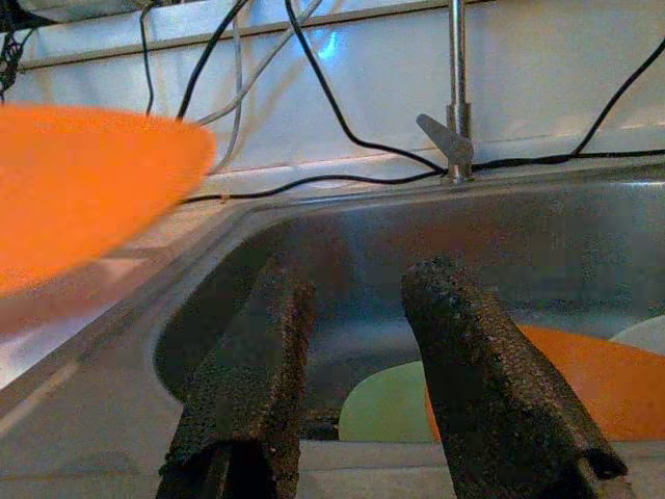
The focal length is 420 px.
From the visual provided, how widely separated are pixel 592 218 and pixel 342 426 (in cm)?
33.7

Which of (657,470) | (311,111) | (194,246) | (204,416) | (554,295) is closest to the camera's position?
(204,416)

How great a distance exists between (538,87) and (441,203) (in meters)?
0.204

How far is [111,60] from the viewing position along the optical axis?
529 mm

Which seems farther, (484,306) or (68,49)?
(68,49)

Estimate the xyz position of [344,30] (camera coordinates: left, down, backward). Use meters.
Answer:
(-0.013, -0.252, -0.492)

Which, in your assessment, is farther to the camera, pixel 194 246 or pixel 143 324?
pixel 194 246

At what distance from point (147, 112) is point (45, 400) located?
463mm

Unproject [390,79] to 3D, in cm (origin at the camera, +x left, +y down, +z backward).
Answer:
(-7.0, -19.9, -50.6)

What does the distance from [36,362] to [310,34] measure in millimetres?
445

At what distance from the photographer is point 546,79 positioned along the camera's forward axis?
50.2 centimetres

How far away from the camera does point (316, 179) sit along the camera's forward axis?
541 mm

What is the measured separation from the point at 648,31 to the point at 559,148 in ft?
0.501

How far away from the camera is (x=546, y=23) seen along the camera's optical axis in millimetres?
481

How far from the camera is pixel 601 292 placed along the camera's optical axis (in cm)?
44.8

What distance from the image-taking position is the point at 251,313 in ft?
0.252

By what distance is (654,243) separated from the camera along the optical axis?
0.416 meters

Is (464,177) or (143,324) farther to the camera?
(464,177)

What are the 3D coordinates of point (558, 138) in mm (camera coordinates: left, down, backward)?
(-285, -130, -520)

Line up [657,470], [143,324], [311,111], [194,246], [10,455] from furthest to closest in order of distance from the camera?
1. [311,111]
2. [194,246]
3. [143,324]
4. [10,455]
5. [657,470]

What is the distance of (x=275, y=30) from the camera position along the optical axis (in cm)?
48.7

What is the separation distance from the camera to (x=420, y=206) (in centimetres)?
46.0

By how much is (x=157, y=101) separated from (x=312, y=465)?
1.760ft
